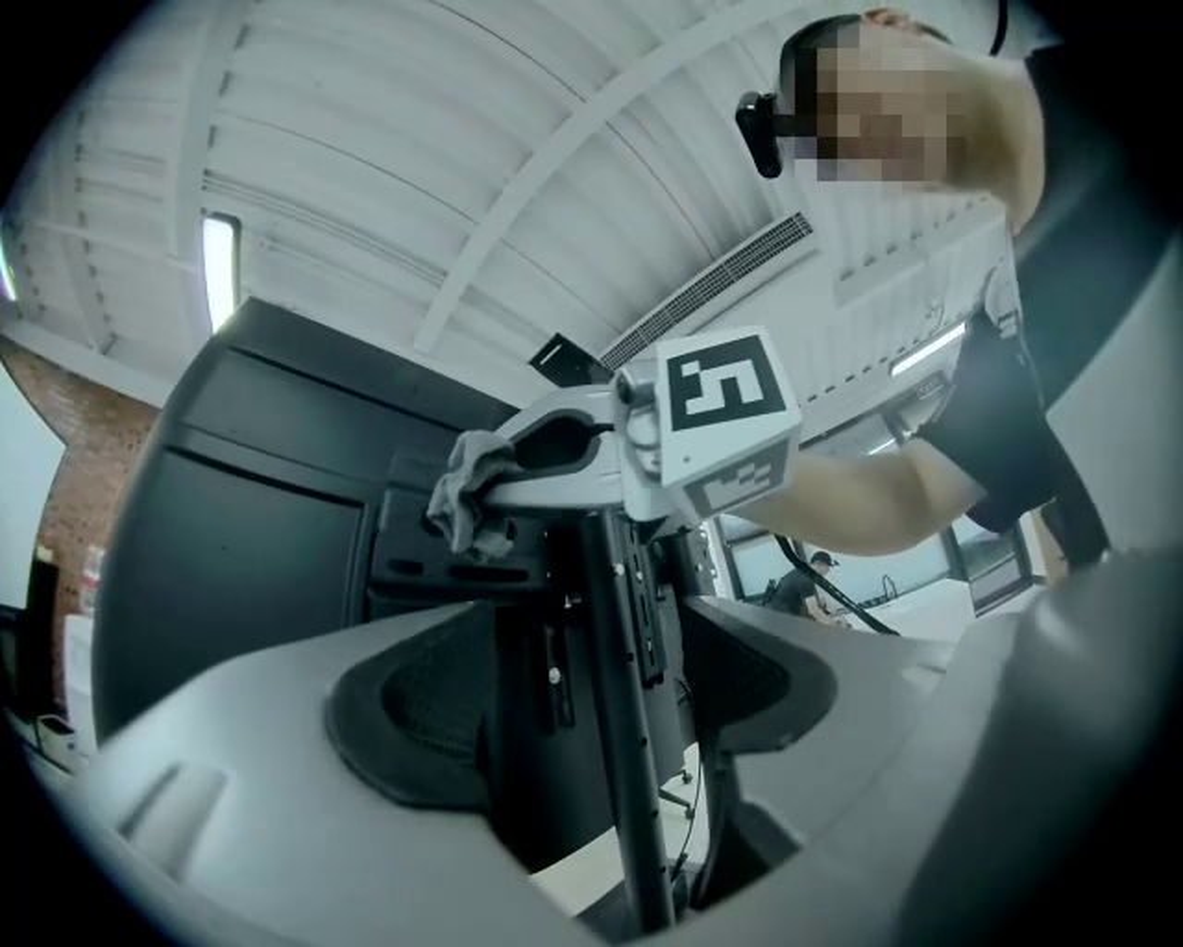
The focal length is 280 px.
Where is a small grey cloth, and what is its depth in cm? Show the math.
Position in the image: (483, 455)
Edges: (466, 554), (481, 431)
Size in pixels = sqrt((481 - 466)^2 + (554 - 431)^2) = 124 px
True size: about 7.3 cm
Depth = focal length * true size / size in pixels = 280 * 7.3 / 124 = 16.5 cm
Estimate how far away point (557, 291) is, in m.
1.444
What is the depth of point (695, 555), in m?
0.444
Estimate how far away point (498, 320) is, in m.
1.556
